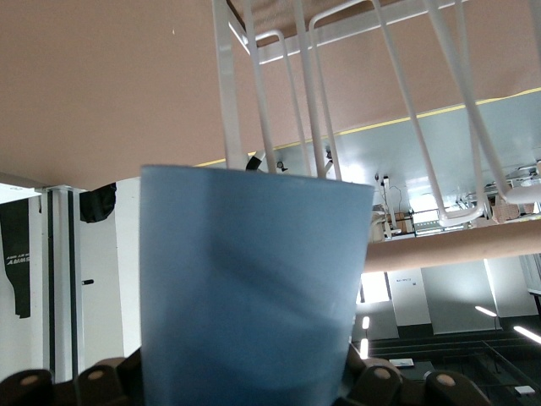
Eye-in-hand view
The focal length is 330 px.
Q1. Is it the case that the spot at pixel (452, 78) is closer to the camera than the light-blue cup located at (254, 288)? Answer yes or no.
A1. no

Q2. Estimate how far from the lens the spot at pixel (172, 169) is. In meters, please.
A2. Roughly 0.082 m from the viewpoint.

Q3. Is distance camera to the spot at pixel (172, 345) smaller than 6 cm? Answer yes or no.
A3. no

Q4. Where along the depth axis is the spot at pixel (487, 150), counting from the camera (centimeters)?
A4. Close to 13.8 cm.

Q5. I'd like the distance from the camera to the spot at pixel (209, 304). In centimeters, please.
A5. Roughly 8.3 cm.

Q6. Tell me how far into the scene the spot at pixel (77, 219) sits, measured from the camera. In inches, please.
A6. Looks like 21.1 in.

